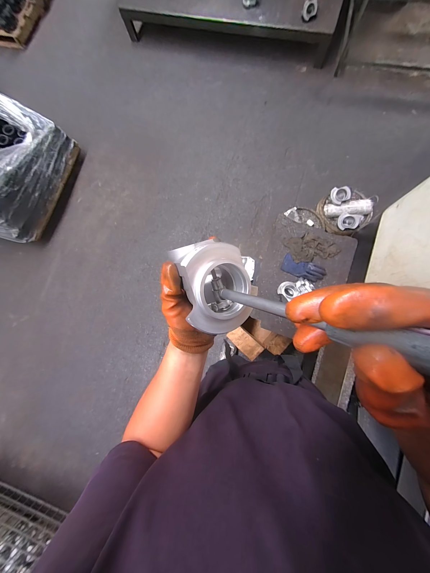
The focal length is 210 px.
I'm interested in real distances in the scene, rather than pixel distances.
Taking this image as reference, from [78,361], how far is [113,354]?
1.139ft

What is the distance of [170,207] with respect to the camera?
1.984 m

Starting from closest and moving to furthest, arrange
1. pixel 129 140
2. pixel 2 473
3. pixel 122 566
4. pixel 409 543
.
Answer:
1. pixel 122 566
2. pixel 409 543
3. pixel 2 473
4. pixel 129 140

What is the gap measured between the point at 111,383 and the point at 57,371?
56.2 centimetres

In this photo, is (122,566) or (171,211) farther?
(171,211)

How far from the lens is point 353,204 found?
1.402 metres

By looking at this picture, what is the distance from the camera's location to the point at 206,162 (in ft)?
6.842

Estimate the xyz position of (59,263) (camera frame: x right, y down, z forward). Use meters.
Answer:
(-1.418, -0.208, 1.890)

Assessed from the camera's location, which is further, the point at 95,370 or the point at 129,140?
the point at 129,140

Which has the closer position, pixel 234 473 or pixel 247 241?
pixel 234 473

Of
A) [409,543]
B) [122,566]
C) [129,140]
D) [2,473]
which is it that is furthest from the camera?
[129,140]

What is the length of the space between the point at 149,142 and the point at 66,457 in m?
3.021

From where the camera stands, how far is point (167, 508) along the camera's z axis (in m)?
0.201

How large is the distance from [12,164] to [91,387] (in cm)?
188.5

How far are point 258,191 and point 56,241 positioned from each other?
2027 mm

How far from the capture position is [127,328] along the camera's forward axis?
1808 mm

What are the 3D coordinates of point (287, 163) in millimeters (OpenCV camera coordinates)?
(711, -1205, 2034)

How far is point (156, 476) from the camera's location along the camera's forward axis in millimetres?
236

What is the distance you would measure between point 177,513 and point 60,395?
216.6 cm

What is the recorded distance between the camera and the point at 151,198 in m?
2.032

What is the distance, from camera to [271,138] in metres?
2.092

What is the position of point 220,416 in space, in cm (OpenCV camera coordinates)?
(0.8, 20.5, 32.8)

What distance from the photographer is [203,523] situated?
7.44 inches
